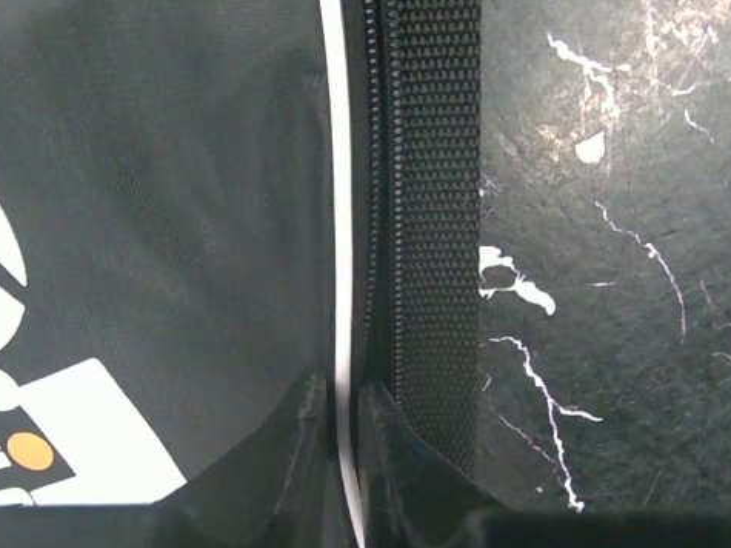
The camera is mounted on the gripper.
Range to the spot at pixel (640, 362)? The photo places the spot at pixel (640, 362) at a depth of 6.0 inches.
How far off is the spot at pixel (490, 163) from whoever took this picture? The depth at the spot at pixel (490, 163) is 5.3 inches.
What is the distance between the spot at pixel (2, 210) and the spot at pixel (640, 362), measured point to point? The straight-line distance between the spot at pixel (2, 210) and the spot at pixel (640, 362) is 5.6 inches.
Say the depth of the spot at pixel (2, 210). In camera coordinates, the spot at pixel (2, 210) has a depth of 5.4 inches.
